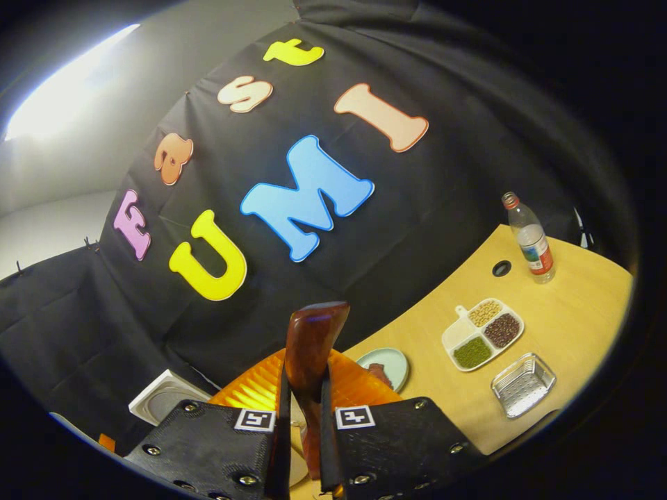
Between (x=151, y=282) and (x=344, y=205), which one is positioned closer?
(x=344, y=205)

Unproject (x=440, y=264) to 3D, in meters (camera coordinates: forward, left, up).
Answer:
(0.629, -0.330, -0.050)

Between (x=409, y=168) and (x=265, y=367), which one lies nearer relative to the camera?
(x=265, y=367)

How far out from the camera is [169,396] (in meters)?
0.31

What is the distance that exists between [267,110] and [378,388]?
84.6cm

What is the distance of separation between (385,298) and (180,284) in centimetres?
75.2

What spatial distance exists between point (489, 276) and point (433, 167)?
37.6cm

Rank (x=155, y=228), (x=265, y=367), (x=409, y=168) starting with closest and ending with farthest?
(x=265, y=367), (x=409, y=168), (x=155, y=228)

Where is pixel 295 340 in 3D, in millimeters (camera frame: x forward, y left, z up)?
(86, 15, -43)

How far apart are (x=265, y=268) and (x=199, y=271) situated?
0.890 ft

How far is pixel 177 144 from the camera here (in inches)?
25.65

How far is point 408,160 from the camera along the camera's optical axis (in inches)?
23.07

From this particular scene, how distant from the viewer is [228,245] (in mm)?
680

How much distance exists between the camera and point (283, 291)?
27.33 inches

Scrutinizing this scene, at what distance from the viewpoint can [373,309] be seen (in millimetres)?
676

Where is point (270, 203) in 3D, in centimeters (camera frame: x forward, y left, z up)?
(64.9, 18.8, 16.0)

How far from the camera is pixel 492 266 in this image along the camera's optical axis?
0.46 metres

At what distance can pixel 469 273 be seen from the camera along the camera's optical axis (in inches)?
20.37

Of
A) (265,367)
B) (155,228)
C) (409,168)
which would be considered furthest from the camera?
(155,228)

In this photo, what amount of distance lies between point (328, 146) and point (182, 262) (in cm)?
69.5

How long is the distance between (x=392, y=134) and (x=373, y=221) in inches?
12.31

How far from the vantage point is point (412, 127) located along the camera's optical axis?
560 millimetres

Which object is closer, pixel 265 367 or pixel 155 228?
pixel 265 367
